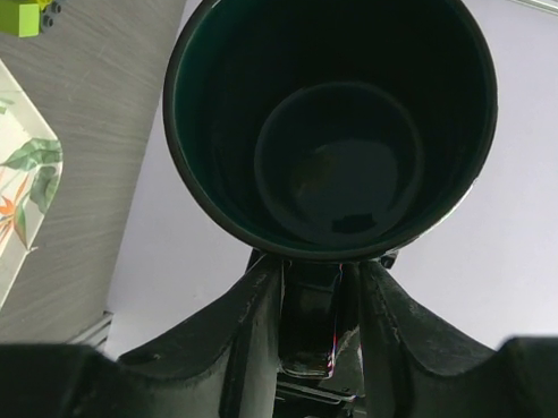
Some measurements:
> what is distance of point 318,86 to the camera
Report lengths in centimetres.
About 17.1 centimetres.
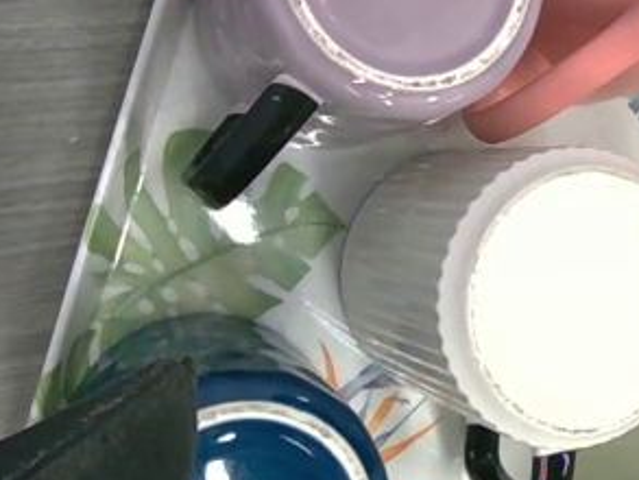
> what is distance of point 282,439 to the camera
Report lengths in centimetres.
About 24.3 centimetres.
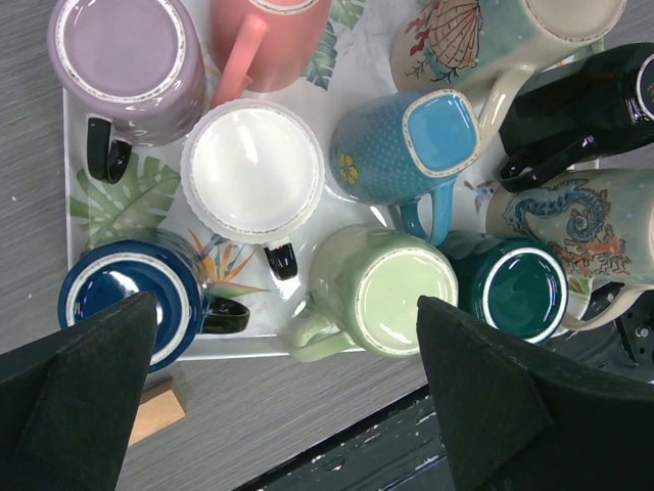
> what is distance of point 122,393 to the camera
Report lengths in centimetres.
About 11.5 centimetres.
